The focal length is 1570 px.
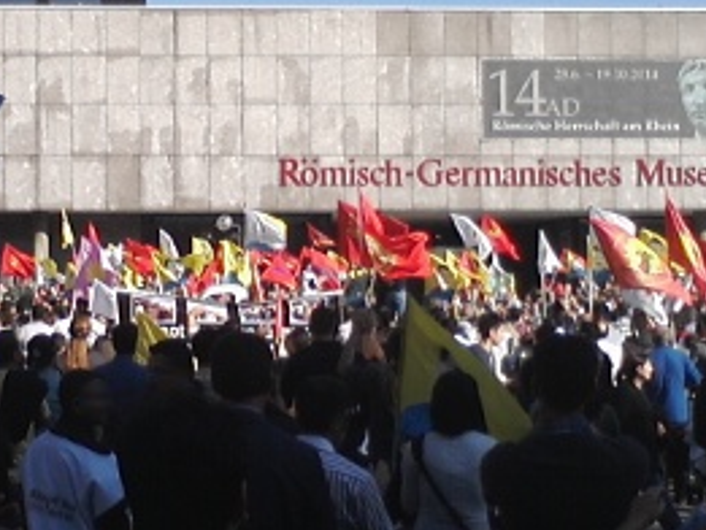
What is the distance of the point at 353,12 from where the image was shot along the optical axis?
1961 inches

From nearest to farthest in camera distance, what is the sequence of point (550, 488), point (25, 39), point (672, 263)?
point (550, 488) → point (672, 263) → point (25, 39)

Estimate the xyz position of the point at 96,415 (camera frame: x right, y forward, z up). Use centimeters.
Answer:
(-100, 607, -59)

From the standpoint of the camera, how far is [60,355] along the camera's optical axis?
11764mm

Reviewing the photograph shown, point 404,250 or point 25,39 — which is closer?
point 404,250

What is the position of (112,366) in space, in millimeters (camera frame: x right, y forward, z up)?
(-1362, 8824, -578)

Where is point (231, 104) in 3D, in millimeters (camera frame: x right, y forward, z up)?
(-3839, 49350, 5096)

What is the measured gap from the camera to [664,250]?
27040mm

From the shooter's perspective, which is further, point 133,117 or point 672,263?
point 133,117

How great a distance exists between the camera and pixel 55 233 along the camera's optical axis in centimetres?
5024

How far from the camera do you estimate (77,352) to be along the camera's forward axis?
459 inches

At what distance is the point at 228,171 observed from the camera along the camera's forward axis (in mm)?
49257

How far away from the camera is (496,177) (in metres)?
50.3

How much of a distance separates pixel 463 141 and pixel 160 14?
10.4m

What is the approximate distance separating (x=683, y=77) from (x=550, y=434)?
47098 millimetres

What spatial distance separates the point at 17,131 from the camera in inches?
1899

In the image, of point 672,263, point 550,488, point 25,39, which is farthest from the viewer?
point 25,39

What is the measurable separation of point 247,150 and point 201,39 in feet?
12.5

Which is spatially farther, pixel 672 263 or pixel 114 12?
pixel 114 12

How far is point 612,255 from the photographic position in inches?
829

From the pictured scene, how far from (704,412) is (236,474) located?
25.2 ft

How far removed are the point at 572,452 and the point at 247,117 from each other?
4478 cm

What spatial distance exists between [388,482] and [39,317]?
410 inches
